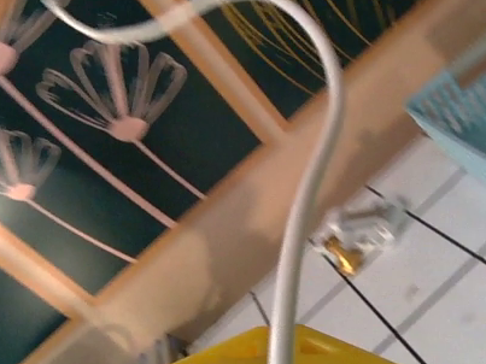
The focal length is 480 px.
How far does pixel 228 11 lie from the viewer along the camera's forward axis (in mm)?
579

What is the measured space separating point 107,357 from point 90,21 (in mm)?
448

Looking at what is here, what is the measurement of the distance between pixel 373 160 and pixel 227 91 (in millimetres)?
236

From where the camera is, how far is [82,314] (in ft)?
2.13

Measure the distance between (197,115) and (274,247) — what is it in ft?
0.73

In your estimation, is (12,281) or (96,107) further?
(12,281)

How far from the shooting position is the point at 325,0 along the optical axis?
603mm

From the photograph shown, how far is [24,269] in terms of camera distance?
614 millimetres

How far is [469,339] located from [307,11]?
0.43 meters

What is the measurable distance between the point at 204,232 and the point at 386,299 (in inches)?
11.06

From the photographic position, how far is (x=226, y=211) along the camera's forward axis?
0.65m

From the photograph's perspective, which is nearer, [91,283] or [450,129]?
[450,129]

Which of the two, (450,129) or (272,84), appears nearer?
(450,129)

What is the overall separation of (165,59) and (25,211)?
0.25 metres

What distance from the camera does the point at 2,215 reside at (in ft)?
1.93

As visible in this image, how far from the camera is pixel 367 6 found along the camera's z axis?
24.28 inches

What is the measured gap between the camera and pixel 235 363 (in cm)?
7.5

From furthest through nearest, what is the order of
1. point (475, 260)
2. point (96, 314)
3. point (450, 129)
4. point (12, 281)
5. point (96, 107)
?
point (96, 314)
point (12, 281)
point (96, 107)
point (450, 129)
point (475, 260)

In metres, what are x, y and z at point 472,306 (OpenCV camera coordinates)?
(0.189, 0.103, 0.384)

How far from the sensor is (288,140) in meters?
0.65

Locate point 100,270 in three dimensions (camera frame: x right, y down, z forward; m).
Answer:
(-0.187, 0.116, 0.637)

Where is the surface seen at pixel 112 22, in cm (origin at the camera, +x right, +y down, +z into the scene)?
(-15.0, -18.5, 55.3)

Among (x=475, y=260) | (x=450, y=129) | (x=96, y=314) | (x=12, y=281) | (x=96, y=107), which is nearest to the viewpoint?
(x=475, y=260)
